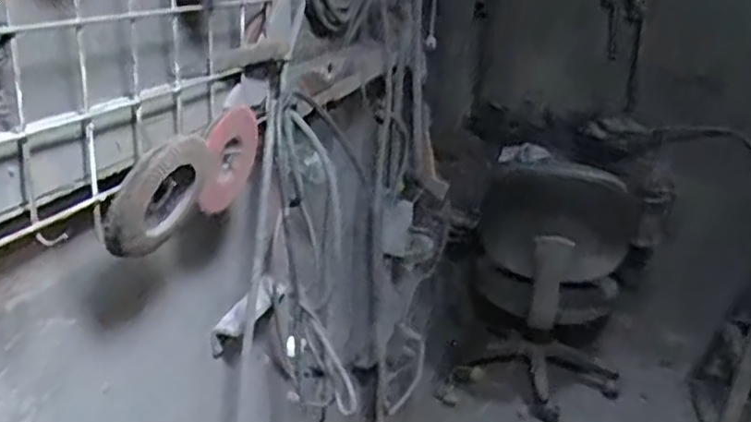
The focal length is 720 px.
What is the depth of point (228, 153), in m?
0.61
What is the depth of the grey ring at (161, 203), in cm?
50.7
